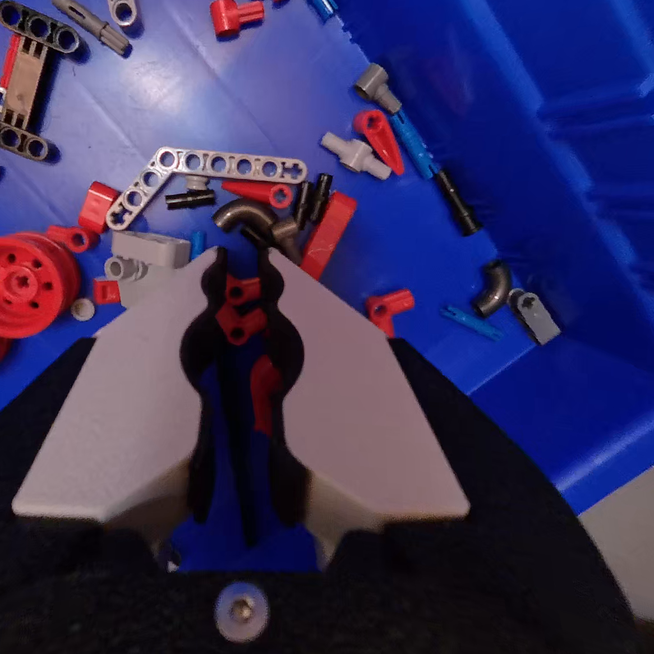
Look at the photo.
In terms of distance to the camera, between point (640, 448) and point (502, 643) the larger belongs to point (640, 448).
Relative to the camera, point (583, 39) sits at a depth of 3.5 in.
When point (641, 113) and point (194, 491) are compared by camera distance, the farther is point (641, 113).
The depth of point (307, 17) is 5.3 in.
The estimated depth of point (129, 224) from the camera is 5.2 in.
